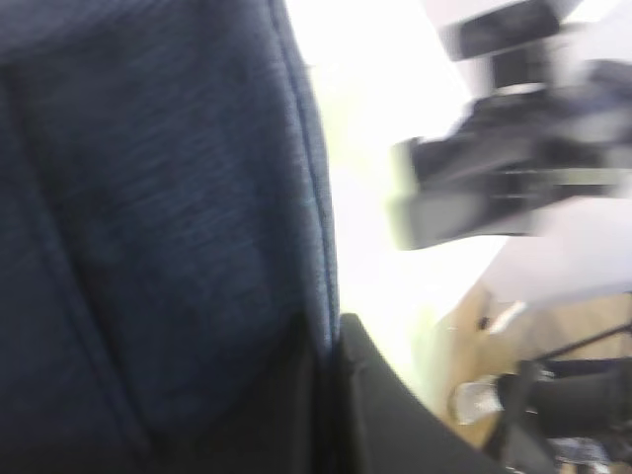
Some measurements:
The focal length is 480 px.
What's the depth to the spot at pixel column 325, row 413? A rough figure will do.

About 0.09 m.

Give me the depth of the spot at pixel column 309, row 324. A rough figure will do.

About 0.11 m.

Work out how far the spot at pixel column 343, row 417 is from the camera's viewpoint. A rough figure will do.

About 0.08 m.

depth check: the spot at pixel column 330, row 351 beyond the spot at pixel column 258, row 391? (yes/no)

Yes.

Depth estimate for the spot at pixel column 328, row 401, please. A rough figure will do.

About 0.09 m.

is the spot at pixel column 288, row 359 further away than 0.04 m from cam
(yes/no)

Yes.

